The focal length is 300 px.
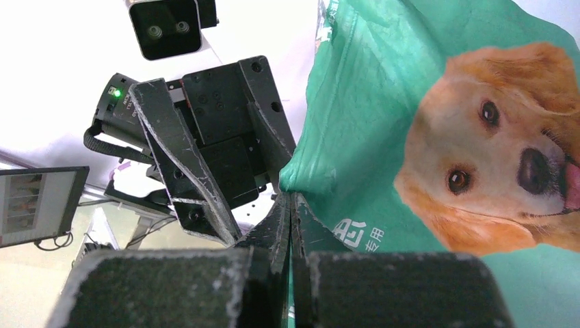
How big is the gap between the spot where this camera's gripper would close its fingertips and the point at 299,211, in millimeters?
36

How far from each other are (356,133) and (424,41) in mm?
53

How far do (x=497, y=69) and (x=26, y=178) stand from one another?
75.1cm

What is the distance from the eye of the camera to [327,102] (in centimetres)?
14.8

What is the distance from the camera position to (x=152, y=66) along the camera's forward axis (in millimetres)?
625

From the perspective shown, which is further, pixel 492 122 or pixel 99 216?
pixel 99 216

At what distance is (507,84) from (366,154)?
0.239 feet

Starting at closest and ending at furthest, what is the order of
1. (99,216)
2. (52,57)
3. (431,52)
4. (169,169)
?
1. (431,52)
2. (169,169)
3. (52,57)
4. (99,216)

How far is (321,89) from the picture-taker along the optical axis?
5.80 inches

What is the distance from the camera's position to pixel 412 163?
158 mm

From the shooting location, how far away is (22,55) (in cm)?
53.4

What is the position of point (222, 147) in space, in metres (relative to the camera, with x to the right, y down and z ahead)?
(-0.050, -0.013, 0.212)

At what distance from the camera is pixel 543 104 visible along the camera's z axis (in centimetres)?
13.5

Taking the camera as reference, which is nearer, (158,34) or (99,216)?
(158,34)

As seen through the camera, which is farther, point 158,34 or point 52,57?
point 52,57

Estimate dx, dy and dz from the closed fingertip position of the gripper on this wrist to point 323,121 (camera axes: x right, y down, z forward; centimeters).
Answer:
(1.6, -3.9, -0.3)

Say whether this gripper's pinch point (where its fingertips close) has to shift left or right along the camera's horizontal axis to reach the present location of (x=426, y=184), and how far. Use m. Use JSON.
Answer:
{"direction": "right", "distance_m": 0.072}

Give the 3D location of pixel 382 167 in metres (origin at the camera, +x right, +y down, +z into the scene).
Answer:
(0.049, 0.001, 0.158)

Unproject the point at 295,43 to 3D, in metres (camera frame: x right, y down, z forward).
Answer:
(0.007, -0.305, 0.732)

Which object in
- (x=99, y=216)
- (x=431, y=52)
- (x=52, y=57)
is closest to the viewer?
(x=431, y=52)

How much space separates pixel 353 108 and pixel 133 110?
7.50 inches

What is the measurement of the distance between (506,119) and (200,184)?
6.11 inches

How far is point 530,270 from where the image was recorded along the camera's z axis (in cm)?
14.8

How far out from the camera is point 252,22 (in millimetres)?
686

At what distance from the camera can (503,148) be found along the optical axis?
14.2cm

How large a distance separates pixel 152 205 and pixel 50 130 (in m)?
0.314

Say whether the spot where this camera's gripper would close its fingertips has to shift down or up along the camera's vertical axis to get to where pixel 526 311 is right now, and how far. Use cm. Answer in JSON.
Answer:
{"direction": "down", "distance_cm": 5.8}
